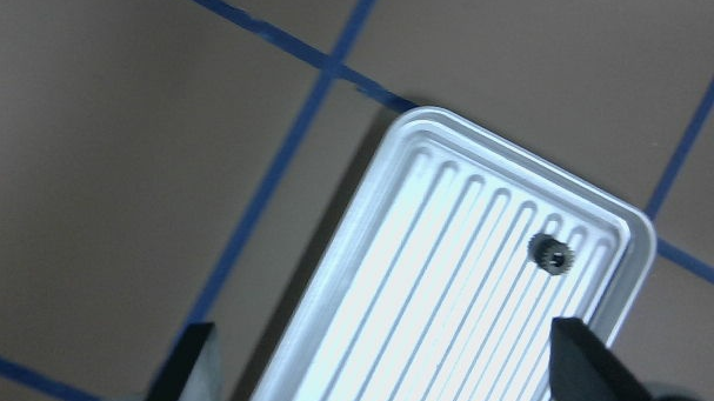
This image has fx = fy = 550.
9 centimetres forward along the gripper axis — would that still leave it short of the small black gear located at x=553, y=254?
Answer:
Yes.
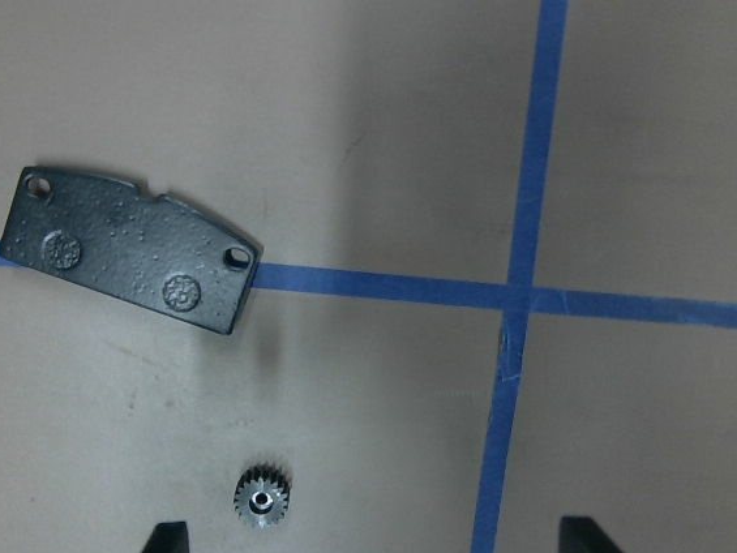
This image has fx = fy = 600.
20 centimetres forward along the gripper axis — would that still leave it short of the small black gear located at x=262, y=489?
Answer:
No.
